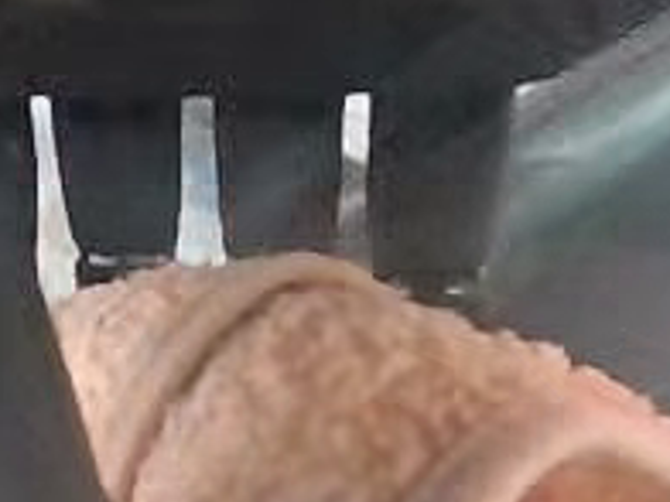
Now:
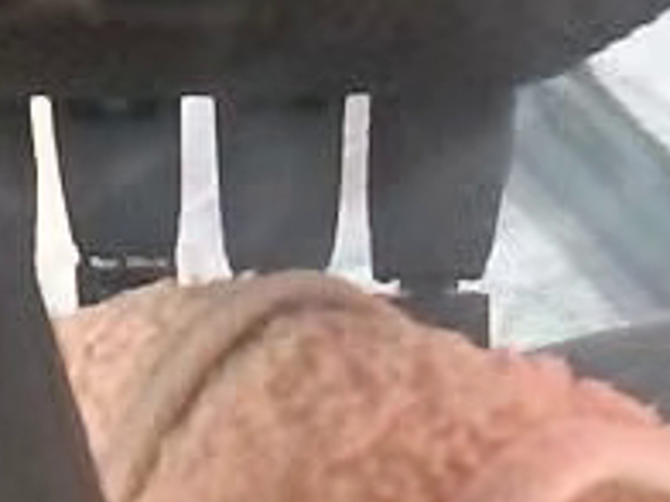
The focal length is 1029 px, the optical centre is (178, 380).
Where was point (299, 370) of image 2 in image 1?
moved
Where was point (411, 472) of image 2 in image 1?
moved
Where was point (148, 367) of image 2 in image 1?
moved
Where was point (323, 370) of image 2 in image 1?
moved
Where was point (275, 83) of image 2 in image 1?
on the gripper
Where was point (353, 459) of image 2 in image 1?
moved
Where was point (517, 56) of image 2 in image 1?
on the gripper
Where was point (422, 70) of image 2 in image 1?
on the gripper
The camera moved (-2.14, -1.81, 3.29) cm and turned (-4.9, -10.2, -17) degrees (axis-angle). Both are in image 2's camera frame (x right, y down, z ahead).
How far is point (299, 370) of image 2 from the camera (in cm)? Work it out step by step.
Match in image 1: it moved, so can't triangulate
Depth ≈ 8.6 cm
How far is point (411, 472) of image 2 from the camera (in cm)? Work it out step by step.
Match in image 1: it moved, so can't triangulate
Depth ≈ 7.8 cm
